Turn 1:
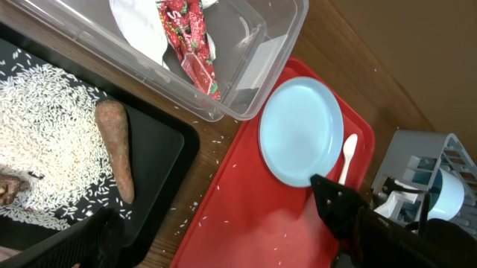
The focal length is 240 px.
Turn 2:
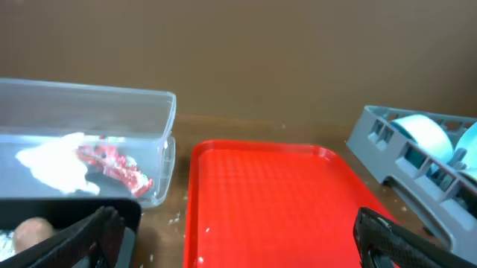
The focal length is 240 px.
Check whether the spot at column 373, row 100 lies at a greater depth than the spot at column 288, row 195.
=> Yep.
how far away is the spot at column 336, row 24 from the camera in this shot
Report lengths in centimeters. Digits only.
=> 55.2
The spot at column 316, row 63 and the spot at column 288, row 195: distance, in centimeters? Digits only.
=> 35.7
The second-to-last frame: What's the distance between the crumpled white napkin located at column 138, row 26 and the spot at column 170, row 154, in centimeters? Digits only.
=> 16.4
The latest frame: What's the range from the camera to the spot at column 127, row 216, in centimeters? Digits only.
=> 28.5
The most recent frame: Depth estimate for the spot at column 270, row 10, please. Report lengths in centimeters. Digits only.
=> 52.2
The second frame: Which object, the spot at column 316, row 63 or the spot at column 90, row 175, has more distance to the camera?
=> spot at column 316, row 63
